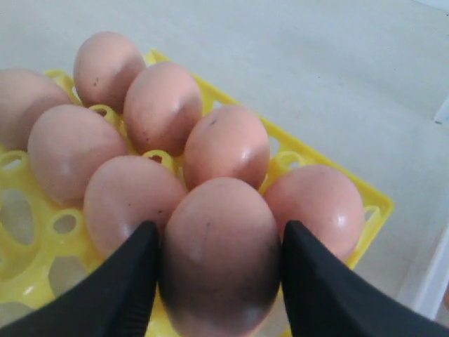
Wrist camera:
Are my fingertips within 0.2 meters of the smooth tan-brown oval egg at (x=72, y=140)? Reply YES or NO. YES
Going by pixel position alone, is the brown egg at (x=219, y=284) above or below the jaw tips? below
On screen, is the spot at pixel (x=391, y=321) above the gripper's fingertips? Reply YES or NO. NO
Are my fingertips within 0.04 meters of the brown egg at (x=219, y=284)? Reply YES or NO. YES
